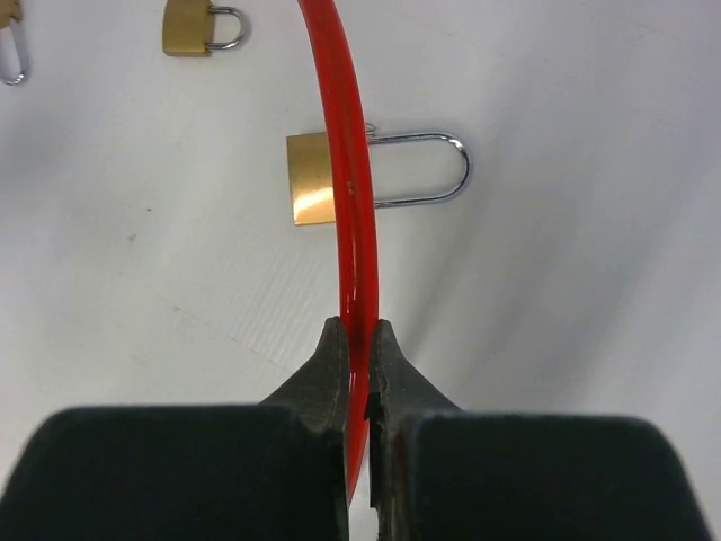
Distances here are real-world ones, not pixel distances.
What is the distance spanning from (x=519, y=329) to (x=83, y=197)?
0.318 metres

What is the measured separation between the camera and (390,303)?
28.4 centimetres

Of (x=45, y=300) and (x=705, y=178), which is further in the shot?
(x=45, y=300)

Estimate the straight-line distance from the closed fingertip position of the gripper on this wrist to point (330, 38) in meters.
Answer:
0.088

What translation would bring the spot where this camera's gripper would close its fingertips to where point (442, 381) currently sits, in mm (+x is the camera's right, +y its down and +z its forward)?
(50, 48, 129)

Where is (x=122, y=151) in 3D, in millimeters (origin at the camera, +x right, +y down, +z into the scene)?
(-175, -89, 315)

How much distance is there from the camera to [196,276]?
0.305 m

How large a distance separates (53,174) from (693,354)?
17.58 inches

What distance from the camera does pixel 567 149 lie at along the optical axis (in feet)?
0.882

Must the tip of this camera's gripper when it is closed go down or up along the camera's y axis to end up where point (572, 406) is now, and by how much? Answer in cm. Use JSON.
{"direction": "down", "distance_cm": 6.1}

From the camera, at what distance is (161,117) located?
1.020 feet

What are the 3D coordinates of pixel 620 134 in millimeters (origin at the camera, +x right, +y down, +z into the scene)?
(155, -85, 264)

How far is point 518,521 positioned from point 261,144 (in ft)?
0.985

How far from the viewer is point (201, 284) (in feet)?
0.998

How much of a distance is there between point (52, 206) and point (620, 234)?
391 mm

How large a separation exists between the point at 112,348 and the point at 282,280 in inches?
5.40

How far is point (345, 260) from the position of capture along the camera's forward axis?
0.137m

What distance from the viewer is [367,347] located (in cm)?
11.4

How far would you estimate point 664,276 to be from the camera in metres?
0.259

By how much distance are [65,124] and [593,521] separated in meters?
0.398

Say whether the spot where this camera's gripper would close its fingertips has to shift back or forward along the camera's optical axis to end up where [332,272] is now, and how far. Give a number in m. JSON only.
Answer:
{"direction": "forward", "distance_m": 0.140}

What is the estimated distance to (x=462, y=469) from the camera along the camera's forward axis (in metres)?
0.032

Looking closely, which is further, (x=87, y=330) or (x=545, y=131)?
(x=87, y=330)

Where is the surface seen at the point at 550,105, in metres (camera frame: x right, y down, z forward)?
(0.115, -0.105, 0.271)

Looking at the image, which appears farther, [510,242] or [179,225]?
[179,225]
